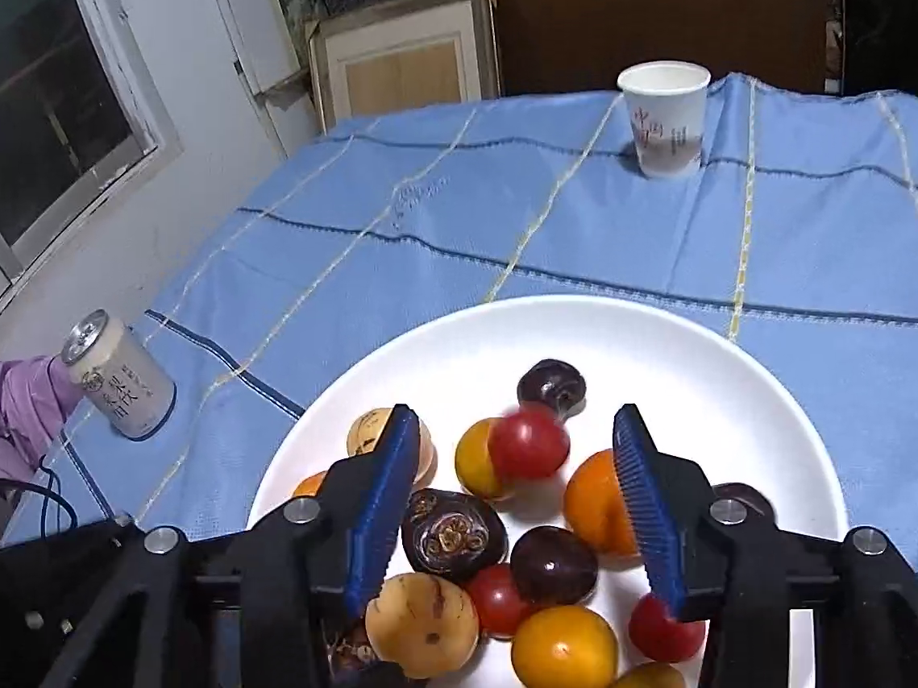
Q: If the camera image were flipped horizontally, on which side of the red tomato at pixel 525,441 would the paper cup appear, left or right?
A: left
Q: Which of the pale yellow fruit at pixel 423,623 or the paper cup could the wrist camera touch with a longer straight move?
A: the paper cup
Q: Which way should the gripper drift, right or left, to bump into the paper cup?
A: right
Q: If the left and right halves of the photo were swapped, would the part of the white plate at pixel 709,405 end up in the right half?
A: no
